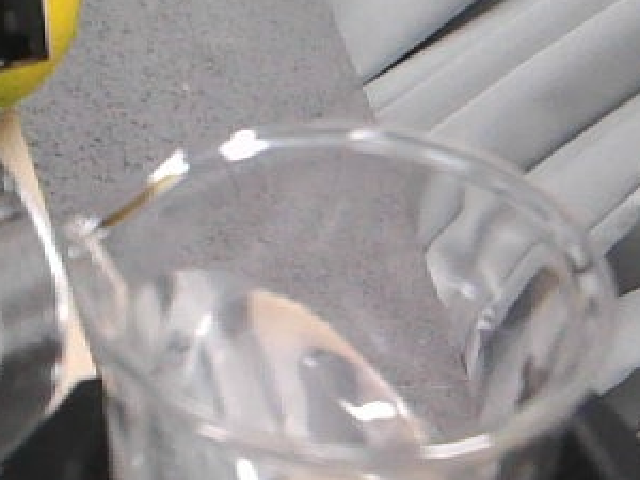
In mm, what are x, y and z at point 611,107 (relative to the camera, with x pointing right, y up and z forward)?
(164, 75, 584)

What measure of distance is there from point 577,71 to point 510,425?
19.84 inches

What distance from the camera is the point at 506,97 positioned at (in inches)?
23.30

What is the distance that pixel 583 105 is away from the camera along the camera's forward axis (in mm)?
584

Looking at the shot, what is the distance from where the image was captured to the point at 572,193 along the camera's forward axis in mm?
571

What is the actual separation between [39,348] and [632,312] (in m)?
0.47

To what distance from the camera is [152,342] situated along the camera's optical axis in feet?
0.39

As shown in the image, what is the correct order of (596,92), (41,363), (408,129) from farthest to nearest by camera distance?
(408,129) → (596,92) → (41,363)

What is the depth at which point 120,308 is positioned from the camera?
10.9 cm

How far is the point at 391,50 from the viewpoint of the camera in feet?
2.15

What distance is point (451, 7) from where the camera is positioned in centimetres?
63.9

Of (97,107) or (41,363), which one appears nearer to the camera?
(41,363)

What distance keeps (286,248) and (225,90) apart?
38.7 cm

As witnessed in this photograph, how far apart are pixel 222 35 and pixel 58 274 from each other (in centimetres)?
43.2

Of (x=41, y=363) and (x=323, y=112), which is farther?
(x=323, y=112)

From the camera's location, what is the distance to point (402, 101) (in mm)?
643

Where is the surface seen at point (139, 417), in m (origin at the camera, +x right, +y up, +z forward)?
(-0.016, -0.016, 0.096)
